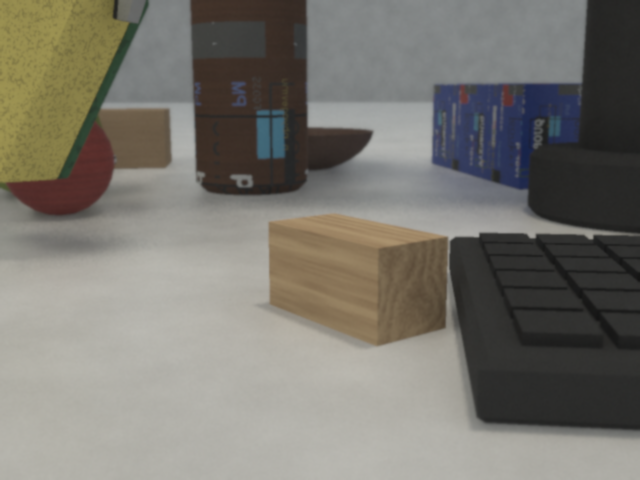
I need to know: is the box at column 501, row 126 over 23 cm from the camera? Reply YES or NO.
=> YES.
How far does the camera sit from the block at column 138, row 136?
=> I'd estimate 63.6 cm.
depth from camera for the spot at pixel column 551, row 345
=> The camera is 15.8 cm from the spot at pixel column 551, row 345.
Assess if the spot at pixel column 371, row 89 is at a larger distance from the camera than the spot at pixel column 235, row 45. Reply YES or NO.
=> YES.
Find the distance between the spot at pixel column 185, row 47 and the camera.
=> The depth is 328.5 cm.
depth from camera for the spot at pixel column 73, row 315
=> Around 23.0 cm.
